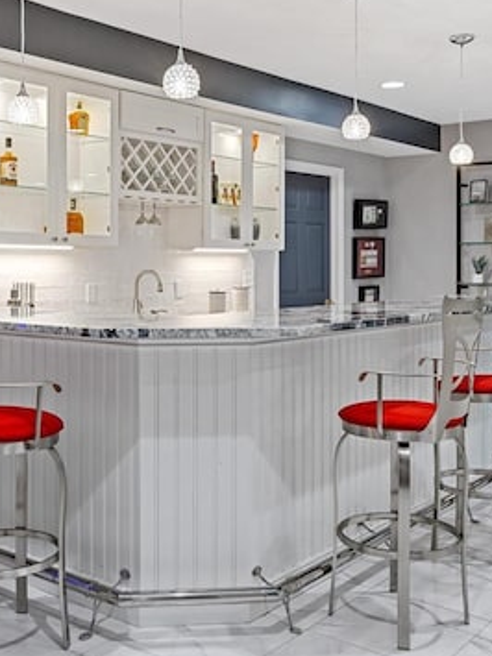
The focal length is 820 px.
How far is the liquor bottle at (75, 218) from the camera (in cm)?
473.4
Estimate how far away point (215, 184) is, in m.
5.676
